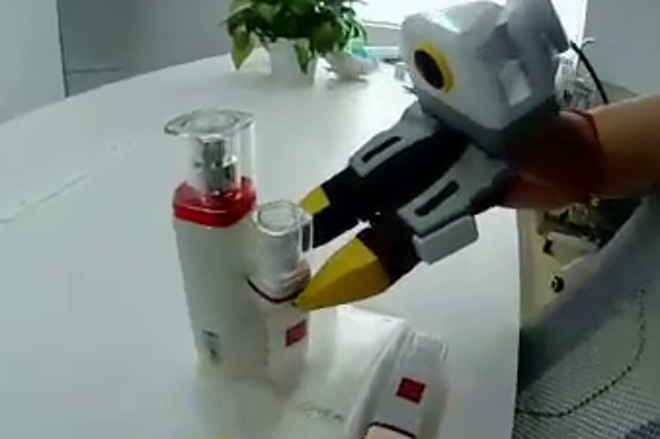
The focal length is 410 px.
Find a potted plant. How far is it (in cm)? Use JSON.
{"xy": [291, 12], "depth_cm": 94.3}
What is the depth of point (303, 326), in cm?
23.6
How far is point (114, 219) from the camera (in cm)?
43.6
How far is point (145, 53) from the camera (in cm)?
293.6
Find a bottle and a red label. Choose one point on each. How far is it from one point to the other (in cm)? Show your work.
Bottle: at (213, 201), depth ≈ 19.5 cm
Red label: at (412, 389), depth ≈ 22.7 cm
Gap in the image plane ≈ 14.9 cm
Depth gap = 22.7 − 19.5 = 3.2 cm
Straight-line distance = √(gap in the image plane² + depth gap²) = √(14.9² + 3.2²) = 15.2 cm
